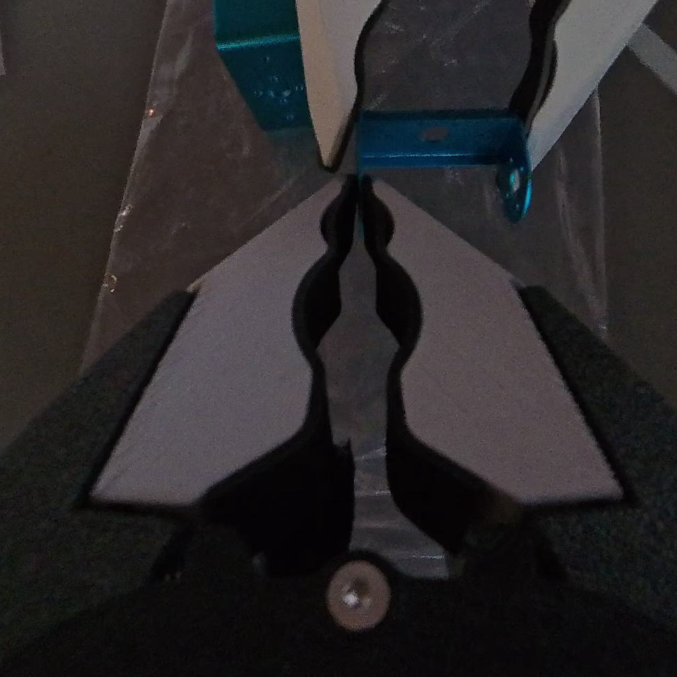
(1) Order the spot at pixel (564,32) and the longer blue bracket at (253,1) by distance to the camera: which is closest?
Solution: It looks like the spot at pixel (564,32) is nearer.
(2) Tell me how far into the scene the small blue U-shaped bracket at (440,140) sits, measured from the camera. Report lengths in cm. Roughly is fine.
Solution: Its depth is about 14 centimeters.
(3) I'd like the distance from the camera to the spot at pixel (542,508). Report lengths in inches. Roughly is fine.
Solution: Around 3 inches.
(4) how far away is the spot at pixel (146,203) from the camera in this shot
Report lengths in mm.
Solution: It's 207 millimeters away.
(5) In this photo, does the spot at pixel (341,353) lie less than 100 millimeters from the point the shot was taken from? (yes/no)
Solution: No.
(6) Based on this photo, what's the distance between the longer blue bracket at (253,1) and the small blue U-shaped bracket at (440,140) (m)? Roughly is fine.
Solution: My estimate is 0.07 meters.
